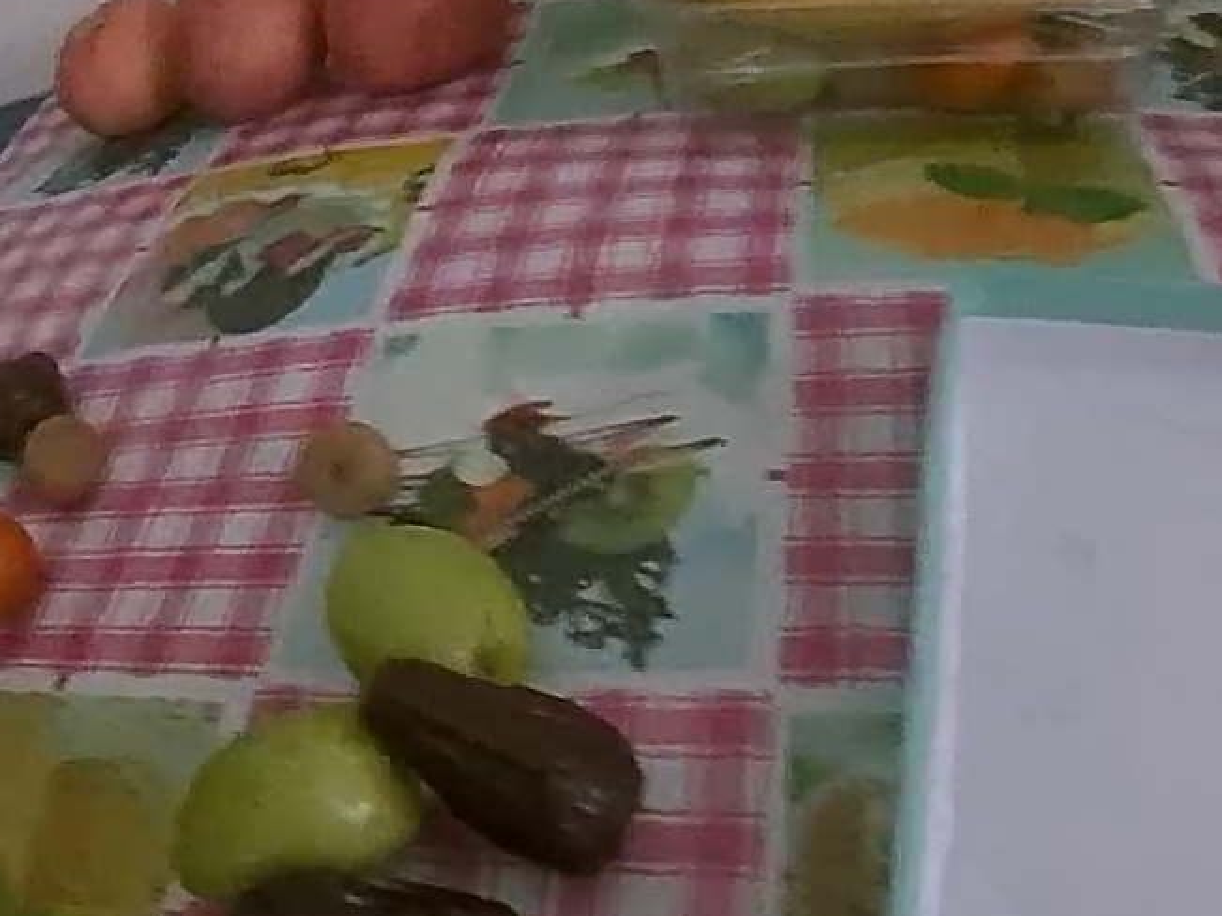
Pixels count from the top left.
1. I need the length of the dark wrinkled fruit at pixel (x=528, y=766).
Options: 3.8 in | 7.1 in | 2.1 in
2.1 in
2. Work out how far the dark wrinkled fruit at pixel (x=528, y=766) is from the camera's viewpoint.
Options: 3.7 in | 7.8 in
7.8 in
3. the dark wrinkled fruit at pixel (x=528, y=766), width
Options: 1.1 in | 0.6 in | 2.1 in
1.1 in
